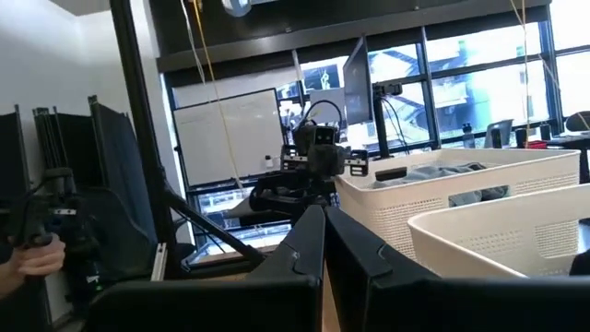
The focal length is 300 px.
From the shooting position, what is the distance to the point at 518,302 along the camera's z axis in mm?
37

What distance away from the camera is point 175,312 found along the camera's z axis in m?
0.037

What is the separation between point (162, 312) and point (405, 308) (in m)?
0.034

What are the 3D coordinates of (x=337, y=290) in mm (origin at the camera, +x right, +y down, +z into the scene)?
(11, 35, 85)

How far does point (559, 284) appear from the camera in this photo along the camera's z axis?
37mm

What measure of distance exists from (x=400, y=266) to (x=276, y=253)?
0.092ft

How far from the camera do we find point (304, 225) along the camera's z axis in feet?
0.285

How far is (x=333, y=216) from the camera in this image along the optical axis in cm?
9.5

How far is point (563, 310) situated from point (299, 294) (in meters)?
0.033

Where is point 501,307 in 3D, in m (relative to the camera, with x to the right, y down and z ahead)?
(0.025, 0.017, 0.037)

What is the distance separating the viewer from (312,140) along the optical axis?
57.4 cm

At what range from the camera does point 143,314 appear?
0.121ft

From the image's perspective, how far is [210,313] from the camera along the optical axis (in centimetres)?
3.7

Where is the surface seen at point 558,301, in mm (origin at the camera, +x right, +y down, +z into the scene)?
(32, 16, 37)

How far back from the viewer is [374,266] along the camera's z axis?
0.210 feet
